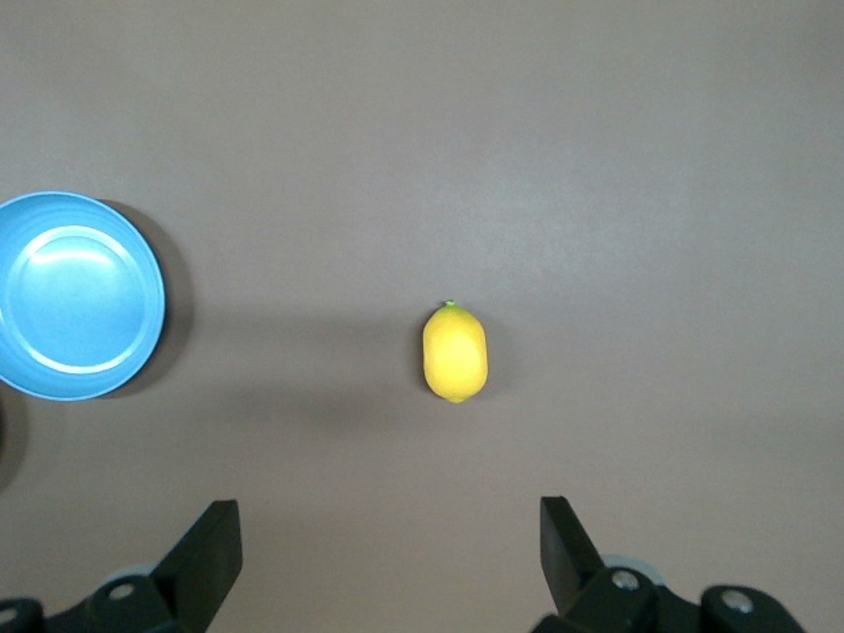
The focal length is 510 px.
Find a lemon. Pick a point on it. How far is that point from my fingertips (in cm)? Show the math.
Where the fingertips would meet: pixel (391, 504), depth: about 16.4 cm
Lemon: pixel (454, 352), depth: about 44.1 cm
Forward = object depth - fingertip depth = 44.1 - 16.4 = 27.7 cm
Right of the fingertips: about 3.6 cm
Down from the fingertips: about -3.0 cm
Distance = sqrt(forward^2 + right^2 + down^2) = sqrt(27.7^2 + 3.6^2 + (-3.0)^2) = 28.1 cm
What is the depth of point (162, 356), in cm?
50.5
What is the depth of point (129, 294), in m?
0.49
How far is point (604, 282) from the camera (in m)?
0.49
